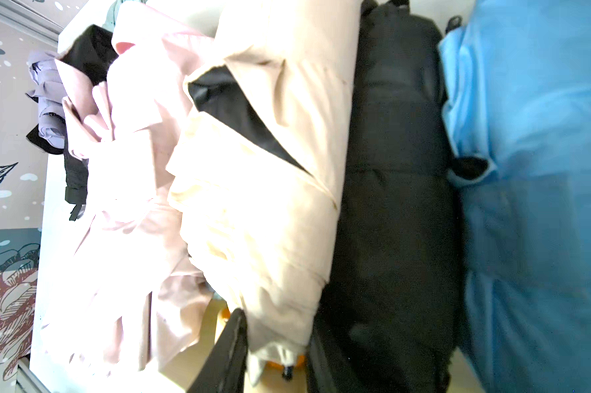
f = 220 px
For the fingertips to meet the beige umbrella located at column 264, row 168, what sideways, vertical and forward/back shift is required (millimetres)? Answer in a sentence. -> Shift 3 mm left, 62 mm up and 5 mm forward.
